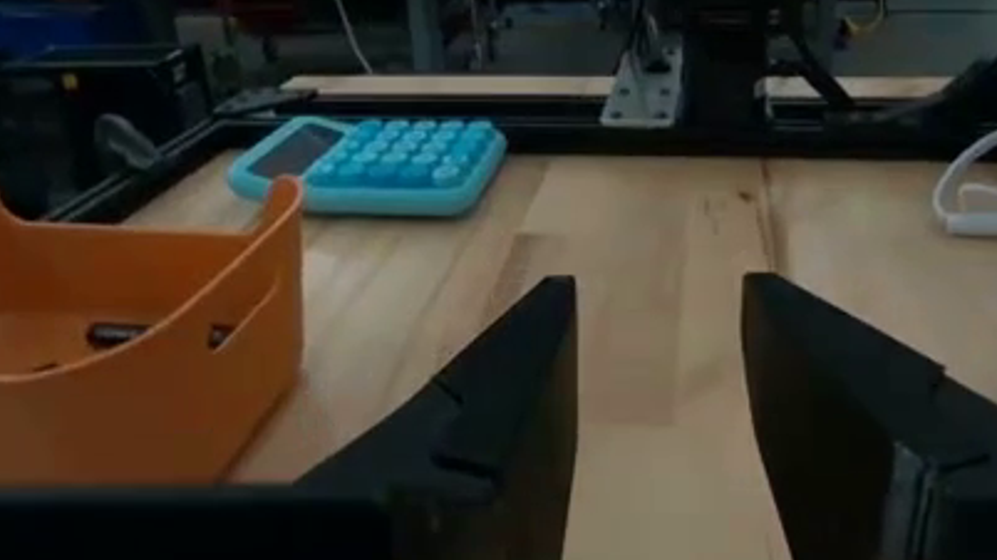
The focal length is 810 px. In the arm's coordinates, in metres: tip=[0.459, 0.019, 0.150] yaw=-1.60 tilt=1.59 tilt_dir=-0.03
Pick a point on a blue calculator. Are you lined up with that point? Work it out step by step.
Blue calculator: at (373, 164)
Where the gripper would land if lowered vertically: below the image
Gap right in the image ≈ -0.136 m
Gap up in the image ≈ 0.360 m
Image right, in the arm's axes = (cos(yaw), sin(yaw)) = (cos(-1.60), sin(-1.60)) = (-0.029, -1.000)
Image up, in the arm's axes = (-sin(yaw), cos(yaw)) = (1.000, -0.029)
Move = gap right × image right + gap up × image up = -0.136 × (-0.029, -1.000) + 0.360 × (1.000, -0.029) = (0.364, 0.126) m
New position = tip + move = (0.459, 0.019) + (0.364, 0.126) = (0.823, 0.145) m
Distance to move = √(0.364² + 0.126²) = 0.385 m
Lined up (within 0.02 m)? 0.385 ≥ 0.02, so no
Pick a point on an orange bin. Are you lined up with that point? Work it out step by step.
Orange bin: at (50, 338)
Where the gripper would land if lowered vertically: below the image
Gap right in the image ≈ -0.255 m
Gap up in the image ≈ 0.221 m
Image right, in the arm's axes = (cos(yaw), sin(yaw)) = (cos(-1.60), sin(-1.60)) = (-0.029, -1.000)
Image up, in the arm's axes = (-sin(yaw), cos(yaw)) = (1.000, -0.029)
Move = gap right × image right + gap up × image up = -0.255 × (-0.029, -1.000) + 0.221 × (1.000, -0.029) = (0.228, 0.249) m
New position = tip + move = (0.459, 0.019) + (0.228, 0.249) = (0.687, 0.268) m
Distance to move = √(0.228² + 0.249²) = 0.338 m
Lined up (within 0.02 m)? 0.338 ≥ 0.02, so no
